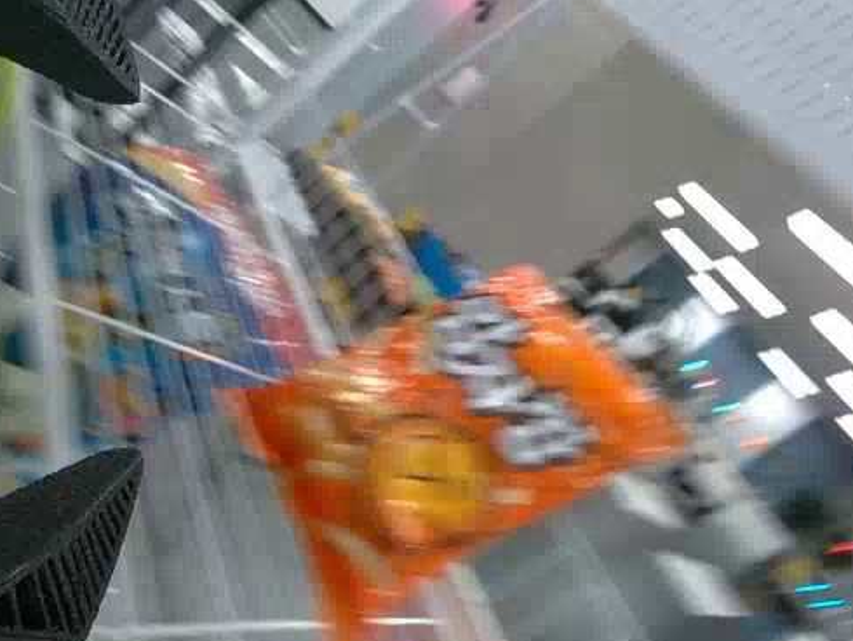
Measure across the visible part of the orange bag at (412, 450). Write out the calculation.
Physical size ~ 20.6 cm
Edges: (300, 524), (589, 337)
Size in pixels = sqrt((589 - 300)**2 + (524 - 337)**2) = 344 px
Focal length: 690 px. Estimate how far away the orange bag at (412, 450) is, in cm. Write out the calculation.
Distance = focal length * physical size / size in pixels = 690 * 20.6 / 344 = 41.3 cm
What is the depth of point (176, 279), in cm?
54.2
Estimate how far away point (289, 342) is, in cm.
56.3
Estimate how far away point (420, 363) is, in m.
0.402
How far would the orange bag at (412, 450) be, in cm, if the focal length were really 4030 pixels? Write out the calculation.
Distance = focal length * physical size / size in pixels = 4030 * 20.6 / 344 = 241.3 cm
